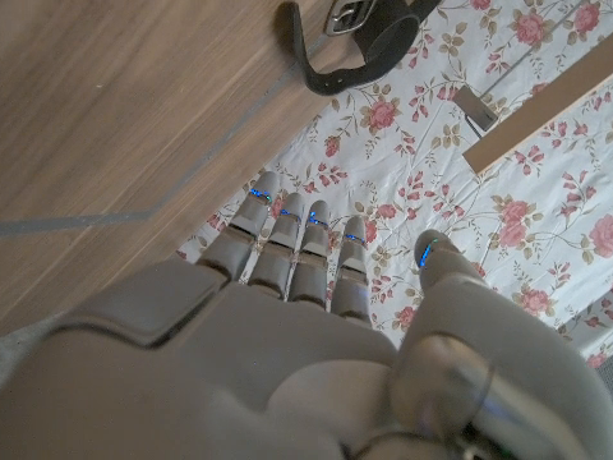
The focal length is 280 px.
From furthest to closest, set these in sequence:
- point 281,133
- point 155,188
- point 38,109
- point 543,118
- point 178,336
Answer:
point 281,133 → point 155,188 → point 543,118 → point 38,109 → point 178,336

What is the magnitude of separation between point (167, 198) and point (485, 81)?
0.666 meters

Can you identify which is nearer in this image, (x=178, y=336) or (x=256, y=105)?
(x=178, y=336)

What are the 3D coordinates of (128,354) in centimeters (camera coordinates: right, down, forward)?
(-3.3, 2.2, 5.5)

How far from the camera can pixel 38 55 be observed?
166mm

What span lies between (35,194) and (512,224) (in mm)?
792

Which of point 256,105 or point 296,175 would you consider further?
point 296,175

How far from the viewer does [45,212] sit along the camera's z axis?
0.269 meters

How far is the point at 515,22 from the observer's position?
0.580 metres

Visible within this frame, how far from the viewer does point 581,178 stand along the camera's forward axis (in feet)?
1.943

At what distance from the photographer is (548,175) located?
602mm

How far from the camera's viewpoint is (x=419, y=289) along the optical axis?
674mm

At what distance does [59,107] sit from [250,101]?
0.211 meters

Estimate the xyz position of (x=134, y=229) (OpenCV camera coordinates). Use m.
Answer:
(-0.249, 0.000, 0.432)

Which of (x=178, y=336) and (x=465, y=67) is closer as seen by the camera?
(x=178, y=336)

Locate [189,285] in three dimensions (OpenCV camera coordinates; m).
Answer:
(-0.030, 0.013, 0.074)

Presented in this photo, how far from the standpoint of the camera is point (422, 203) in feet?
2.128

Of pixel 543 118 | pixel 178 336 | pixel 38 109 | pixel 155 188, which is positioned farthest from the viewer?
pixel 155 188

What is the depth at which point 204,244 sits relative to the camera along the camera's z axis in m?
0.712

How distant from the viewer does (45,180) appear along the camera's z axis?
239mm

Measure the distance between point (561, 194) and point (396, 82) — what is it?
43.5 cm

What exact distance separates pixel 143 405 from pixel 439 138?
0.699 meters

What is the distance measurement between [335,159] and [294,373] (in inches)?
24.87
